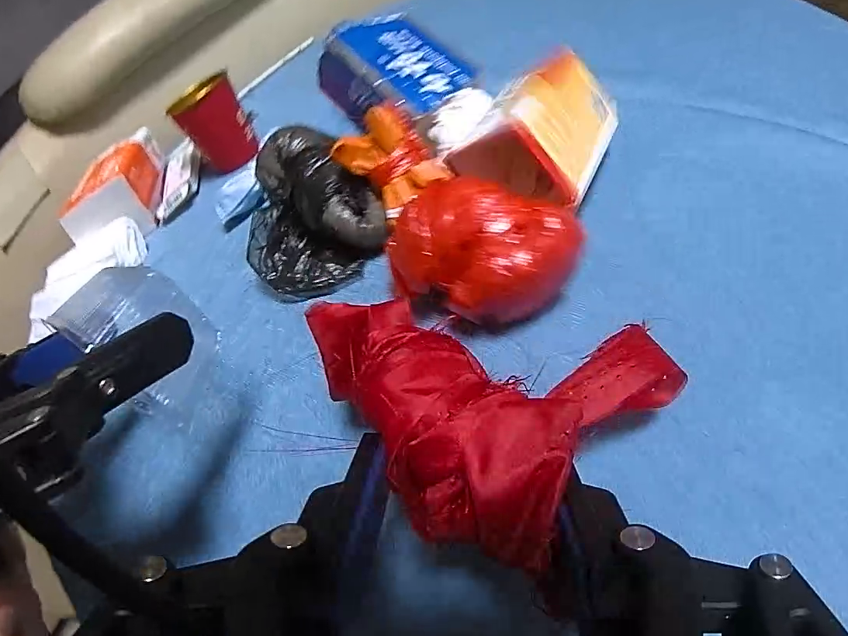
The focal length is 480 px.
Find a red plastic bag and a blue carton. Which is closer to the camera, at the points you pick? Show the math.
Red plastic bag: at (497, 251), depth ~ 16.4 cm
Blue carton: at (372, 61), depth ~ 23.1 cm
Depths: 16.4 < 23.1
Closer: red plastic bag
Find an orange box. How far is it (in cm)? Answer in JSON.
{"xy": [549, 128], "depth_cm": 18.9}
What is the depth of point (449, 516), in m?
0.098
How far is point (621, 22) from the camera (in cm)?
35.5
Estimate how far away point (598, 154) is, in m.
0.212
